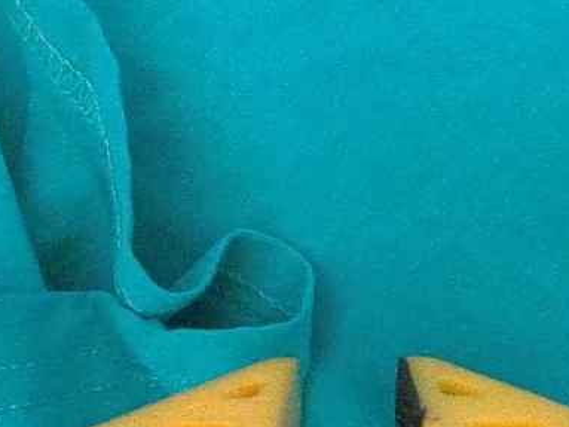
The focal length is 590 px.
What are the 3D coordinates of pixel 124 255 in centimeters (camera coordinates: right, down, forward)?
(-2.9, 0.7, 11.0)

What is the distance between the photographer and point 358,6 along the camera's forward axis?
4.39 inches

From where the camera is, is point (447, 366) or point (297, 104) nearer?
point (447, 366)

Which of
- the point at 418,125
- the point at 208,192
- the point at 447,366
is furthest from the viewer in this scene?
the point at 208,192

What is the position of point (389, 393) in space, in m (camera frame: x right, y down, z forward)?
(0.020, 0.033, 0.109)

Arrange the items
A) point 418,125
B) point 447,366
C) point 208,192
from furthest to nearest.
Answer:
point 208,192 → point 418,125 → point 447,366

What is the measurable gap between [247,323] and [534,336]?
54mm

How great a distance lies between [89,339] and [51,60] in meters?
0.054

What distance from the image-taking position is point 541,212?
0.318ft

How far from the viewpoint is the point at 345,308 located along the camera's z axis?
113 mm

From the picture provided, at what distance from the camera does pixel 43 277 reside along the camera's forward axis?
12.5cm

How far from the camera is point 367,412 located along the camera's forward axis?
0.364 ft

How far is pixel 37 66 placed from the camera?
0.119 m

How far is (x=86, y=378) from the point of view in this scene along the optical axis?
0.112 metres

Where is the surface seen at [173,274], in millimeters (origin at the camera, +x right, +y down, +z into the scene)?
(-24, 13, 131)

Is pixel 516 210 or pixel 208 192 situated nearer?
pixel 516 210

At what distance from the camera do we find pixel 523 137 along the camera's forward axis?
0.321 ft

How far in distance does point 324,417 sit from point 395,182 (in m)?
0.047

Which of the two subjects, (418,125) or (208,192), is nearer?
(418,125)

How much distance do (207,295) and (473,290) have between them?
2.04 inches

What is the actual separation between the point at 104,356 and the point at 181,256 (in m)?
0.026

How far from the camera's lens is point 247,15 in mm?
123

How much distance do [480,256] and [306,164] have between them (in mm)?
38
